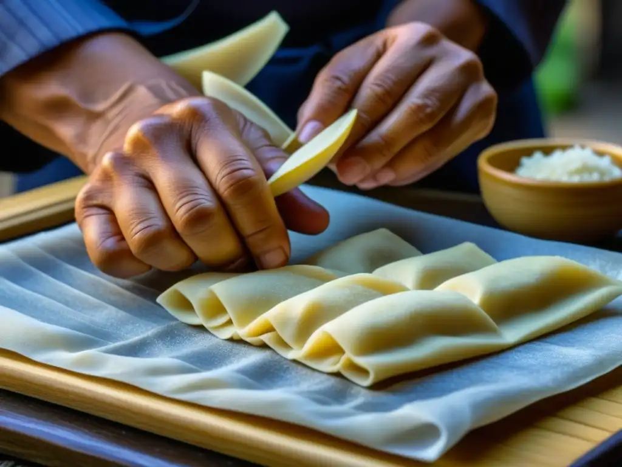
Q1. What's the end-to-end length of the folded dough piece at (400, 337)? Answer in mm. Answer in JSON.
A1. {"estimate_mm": 85}

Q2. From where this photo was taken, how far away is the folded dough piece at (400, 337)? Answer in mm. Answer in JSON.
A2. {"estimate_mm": 512}

